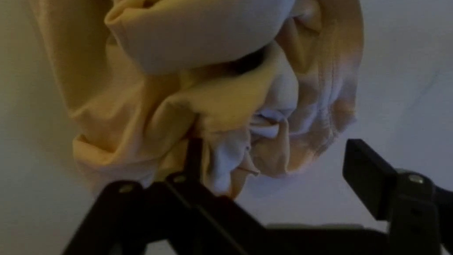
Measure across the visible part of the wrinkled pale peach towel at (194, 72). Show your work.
Actual span ≈ 18.2 cm
Edges: (54, 72), (356, 72)
Apparent span = 356 - 54 = 302 px
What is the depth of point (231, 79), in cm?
16.0
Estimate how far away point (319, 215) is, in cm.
24.9
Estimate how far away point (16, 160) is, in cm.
27.1
